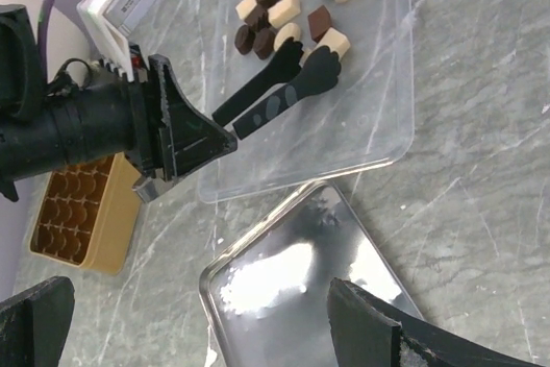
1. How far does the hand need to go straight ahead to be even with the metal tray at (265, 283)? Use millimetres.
Roughly 170 mm ahead of the tips.
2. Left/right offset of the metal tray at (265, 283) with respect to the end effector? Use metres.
Maybe 0.053 m to the right.
